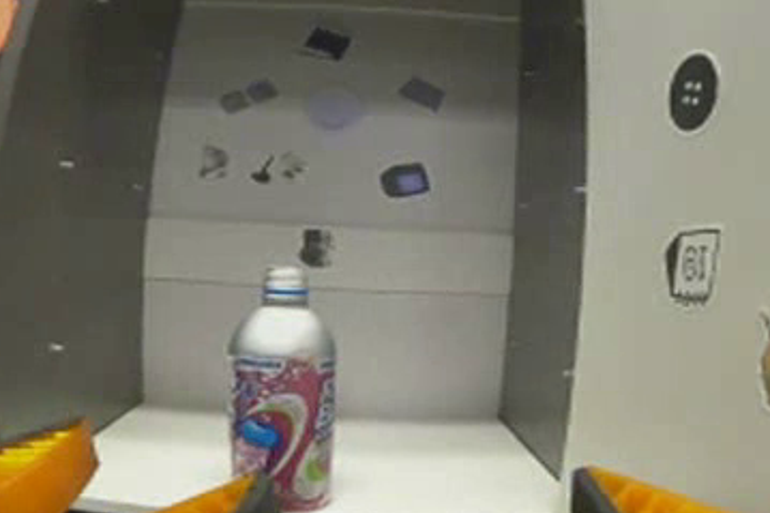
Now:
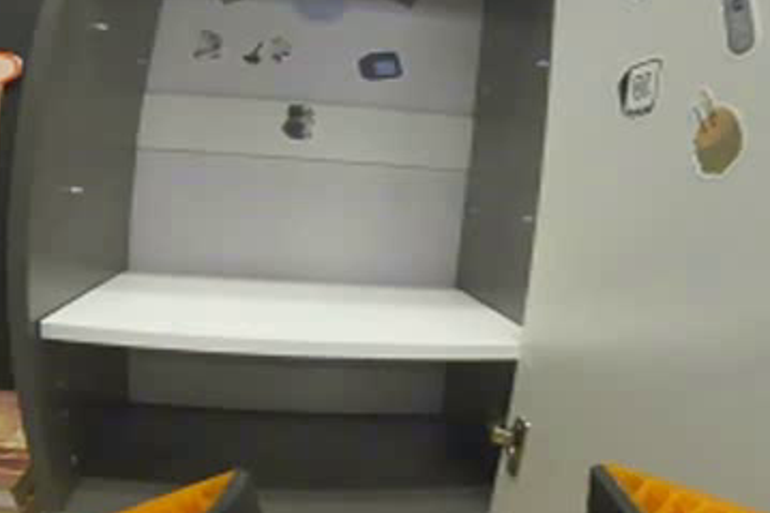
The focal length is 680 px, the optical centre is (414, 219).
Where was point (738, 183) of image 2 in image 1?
out of view
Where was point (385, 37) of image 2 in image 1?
[408, 146]
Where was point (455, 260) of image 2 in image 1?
[497, 391]
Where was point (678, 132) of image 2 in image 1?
[741, 339]
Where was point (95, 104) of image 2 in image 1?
[79, 229]
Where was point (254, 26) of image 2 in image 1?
[262, 139]
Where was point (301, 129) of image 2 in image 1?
[320, 256]
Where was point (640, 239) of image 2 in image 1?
[687, 455]
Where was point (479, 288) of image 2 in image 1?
[521, 422]
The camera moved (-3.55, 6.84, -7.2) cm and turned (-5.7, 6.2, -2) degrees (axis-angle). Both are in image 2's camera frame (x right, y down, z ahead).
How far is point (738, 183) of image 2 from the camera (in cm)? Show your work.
In image 1: out of view, so can't triangulate
Depth ≈ 24.0 cm
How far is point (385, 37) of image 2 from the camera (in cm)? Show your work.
In image 1: (408, 146)
Lens distortion: too large to triangulate
Depth ≈ 65.2 cm
